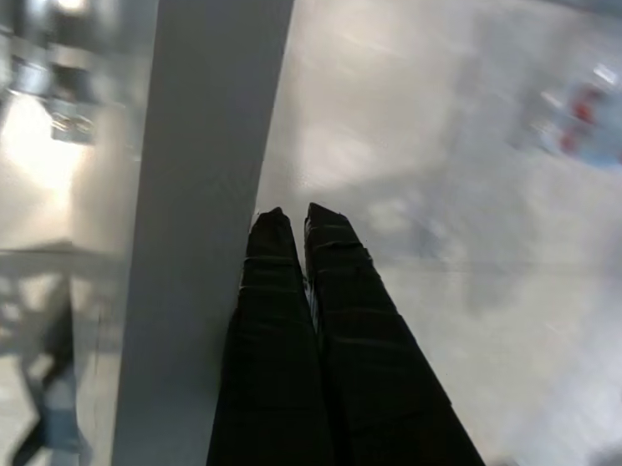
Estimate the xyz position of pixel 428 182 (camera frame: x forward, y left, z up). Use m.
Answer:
(1.092, -0.224, 0.098)

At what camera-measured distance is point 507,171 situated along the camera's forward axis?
1.15m

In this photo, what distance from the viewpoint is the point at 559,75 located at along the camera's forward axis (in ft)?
3.60

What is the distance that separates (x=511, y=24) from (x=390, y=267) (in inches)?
19.57

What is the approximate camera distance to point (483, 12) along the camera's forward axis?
992 mm

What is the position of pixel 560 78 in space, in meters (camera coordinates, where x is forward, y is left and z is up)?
(1.096, -0.471, 0.295)

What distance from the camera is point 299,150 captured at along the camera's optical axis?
965 millimetres

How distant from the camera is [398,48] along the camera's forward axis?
959 millimetres

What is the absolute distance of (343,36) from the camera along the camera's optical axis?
0.91m

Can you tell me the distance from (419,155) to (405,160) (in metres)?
0.03

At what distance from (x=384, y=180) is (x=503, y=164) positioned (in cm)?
26.4

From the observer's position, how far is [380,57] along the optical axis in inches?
37.49

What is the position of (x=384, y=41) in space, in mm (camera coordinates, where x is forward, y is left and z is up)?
(944, -121, 323)

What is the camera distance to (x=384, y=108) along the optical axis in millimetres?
996

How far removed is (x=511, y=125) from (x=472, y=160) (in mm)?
99

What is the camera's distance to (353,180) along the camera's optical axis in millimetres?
1028

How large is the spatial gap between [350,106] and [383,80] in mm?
72

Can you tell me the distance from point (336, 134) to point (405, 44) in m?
0.19
